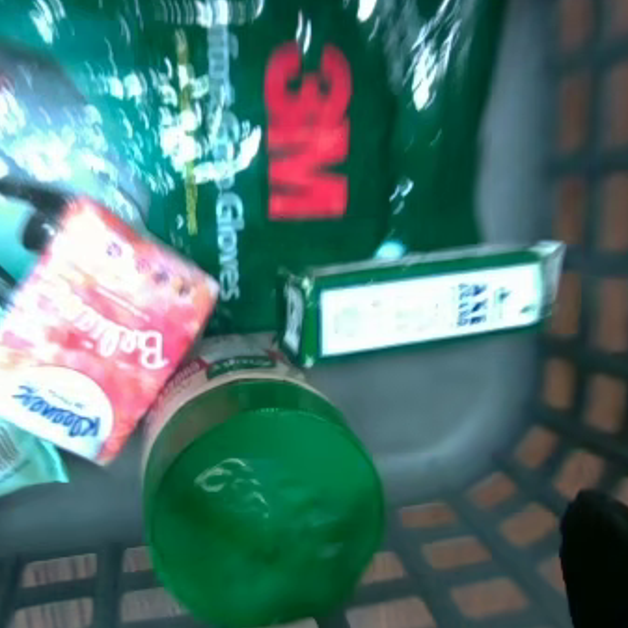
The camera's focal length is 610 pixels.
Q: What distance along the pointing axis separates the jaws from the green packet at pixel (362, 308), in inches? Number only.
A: 4.5
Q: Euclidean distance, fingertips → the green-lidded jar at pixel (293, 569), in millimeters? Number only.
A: 54
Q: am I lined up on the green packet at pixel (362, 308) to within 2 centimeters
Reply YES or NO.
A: NO
